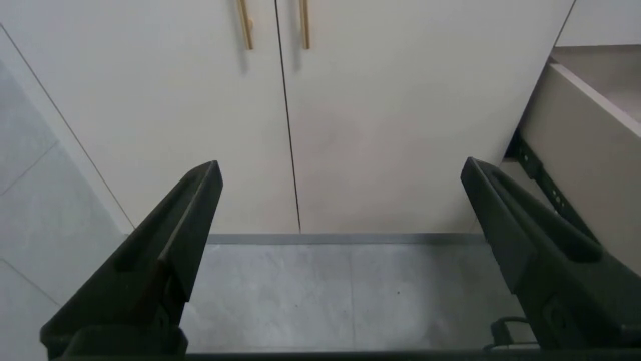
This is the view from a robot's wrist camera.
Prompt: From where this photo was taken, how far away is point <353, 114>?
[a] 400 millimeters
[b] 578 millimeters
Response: b

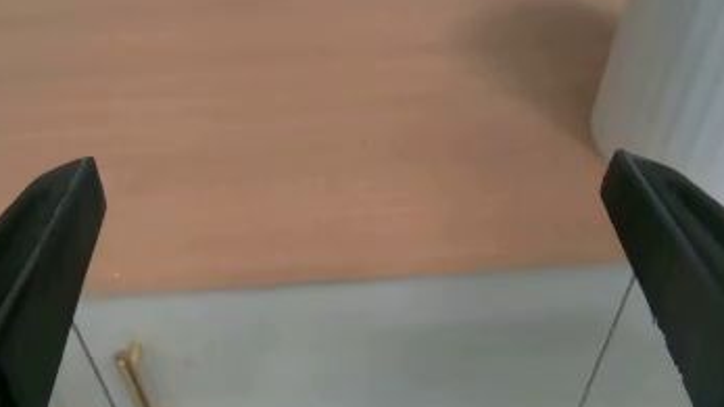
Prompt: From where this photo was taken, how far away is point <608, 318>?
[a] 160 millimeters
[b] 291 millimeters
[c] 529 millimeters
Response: c

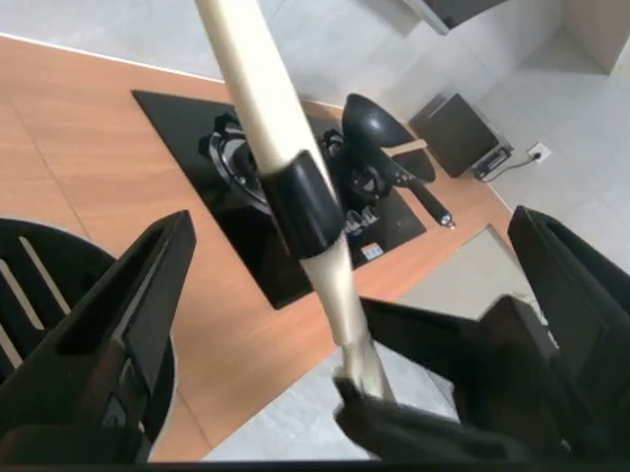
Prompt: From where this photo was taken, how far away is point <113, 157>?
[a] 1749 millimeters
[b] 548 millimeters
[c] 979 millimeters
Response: b

